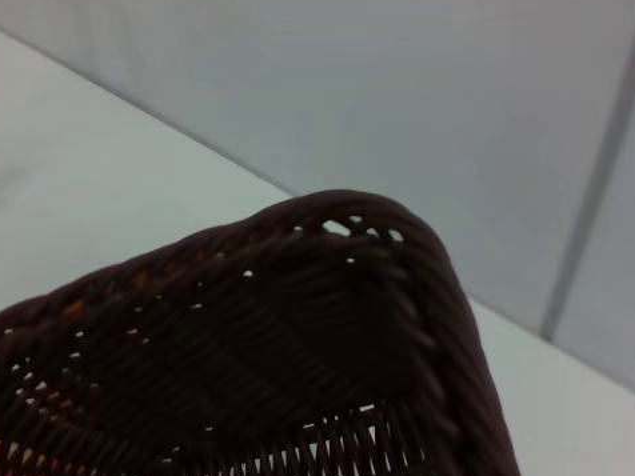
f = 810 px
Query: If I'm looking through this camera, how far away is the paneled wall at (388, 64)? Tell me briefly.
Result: Around 41.3 cm.
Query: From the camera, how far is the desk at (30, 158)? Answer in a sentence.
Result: I'd say 57.5 cm.
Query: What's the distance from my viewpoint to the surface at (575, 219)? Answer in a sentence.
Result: It's about 39.0 cm away.
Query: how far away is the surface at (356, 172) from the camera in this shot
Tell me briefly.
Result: Roughly 48.0 cm.
